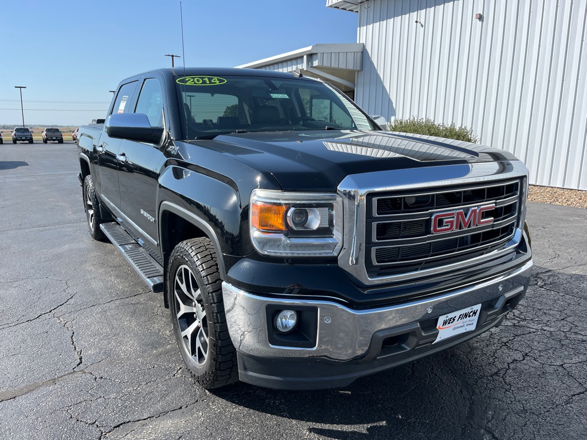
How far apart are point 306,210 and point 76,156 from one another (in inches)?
992

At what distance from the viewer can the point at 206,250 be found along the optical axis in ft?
7.97

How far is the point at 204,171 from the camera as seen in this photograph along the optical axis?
8.22 feet

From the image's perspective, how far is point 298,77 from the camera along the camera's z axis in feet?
13.7

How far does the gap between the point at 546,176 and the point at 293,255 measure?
10.2 meters

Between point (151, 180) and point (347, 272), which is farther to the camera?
point (151, 180)

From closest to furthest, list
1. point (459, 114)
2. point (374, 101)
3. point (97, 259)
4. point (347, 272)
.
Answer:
point (347, 272) < point (97, 259) < point (459, 114) < point (374, 101)

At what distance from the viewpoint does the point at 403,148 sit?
2.53 m

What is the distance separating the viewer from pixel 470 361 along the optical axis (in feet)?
9.80

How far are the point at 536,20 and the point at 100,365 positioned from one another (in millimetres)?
11119

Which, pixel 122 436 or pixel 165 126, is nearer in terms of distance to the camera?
pixel 122 436

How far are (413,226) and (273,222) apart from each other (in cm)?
67

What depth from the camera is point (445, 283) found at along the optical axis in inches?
87.7

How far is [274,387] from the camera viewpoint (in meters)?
2.12

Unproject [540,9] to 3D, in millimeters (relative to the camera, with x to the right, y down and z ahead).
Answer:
(5445, -4638, 9914)

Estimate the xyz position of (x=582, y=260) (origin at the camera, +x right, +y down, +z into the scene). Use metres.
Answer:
(3.25, 0.46, 5.07)

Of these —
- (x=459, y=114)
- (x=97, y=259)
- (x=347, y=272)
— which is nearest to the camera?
(x=347, y=272)

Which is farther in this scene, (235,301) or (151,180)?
(151,180)

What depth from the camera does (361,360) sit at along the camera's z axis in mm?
2033

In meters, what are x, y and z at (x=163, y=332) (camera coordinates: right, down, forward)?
(-0.98, 0.85, 3.40)

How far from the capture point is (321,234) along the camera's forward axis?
2.04 meters

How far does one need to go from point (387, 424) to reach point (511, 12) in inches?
433

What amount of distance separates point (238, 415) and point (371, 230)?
1267 mm
